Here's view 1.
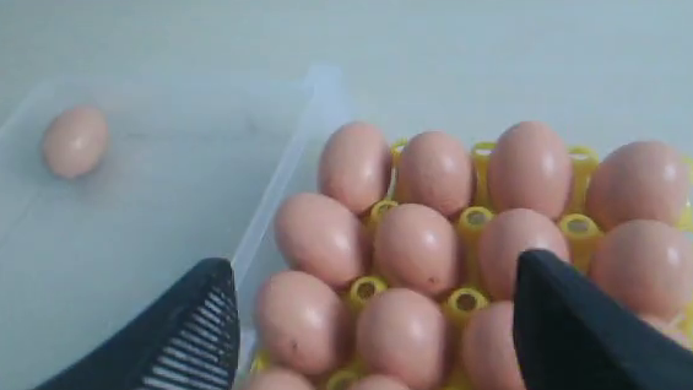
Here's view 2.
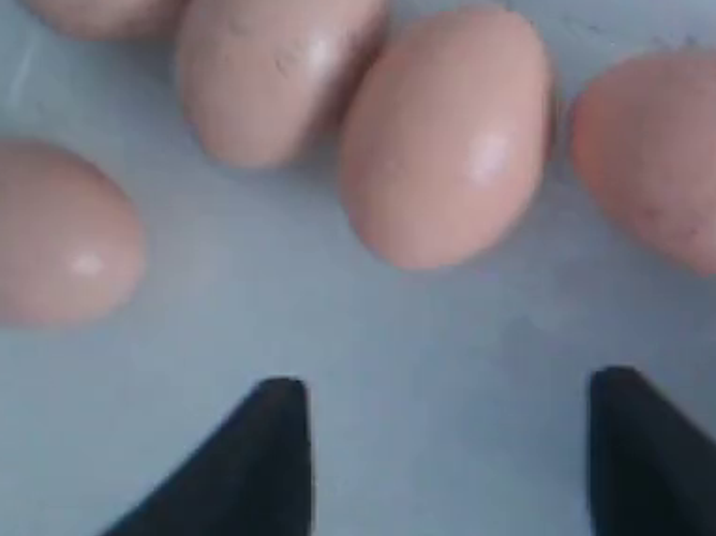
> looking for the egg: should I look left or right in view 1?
Right
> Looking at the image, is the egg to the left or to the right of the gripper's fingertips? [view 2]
Left
